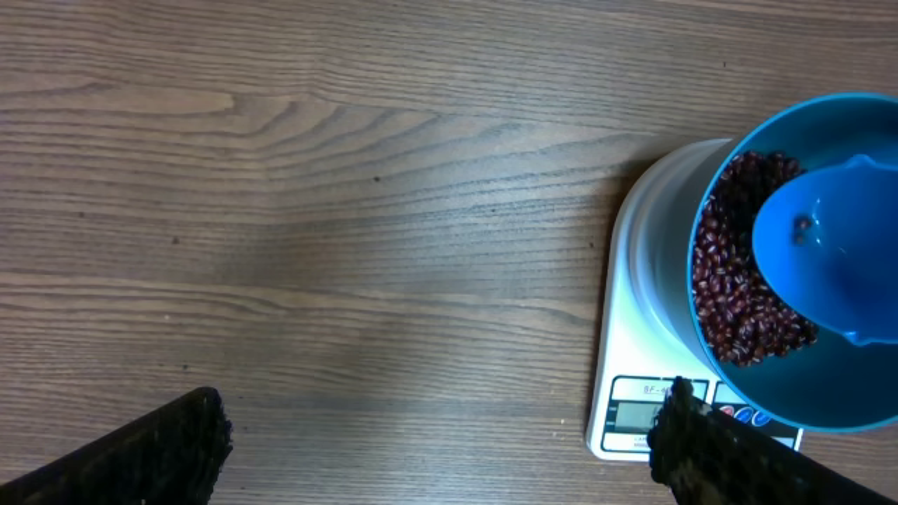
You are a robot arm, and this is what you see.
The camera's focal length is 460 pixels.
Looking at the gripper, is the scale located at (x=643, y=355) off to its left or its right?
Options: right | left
right
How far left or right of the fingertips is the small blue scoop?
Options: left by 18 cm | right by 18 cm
right by 18 cm
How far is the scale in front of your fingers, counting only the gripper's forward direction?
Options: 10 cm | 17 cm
17 cm
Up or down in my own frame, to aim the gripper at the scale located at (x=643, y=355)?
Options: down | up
down
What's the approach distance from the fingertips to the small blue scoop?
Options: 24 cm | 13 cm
13 cm
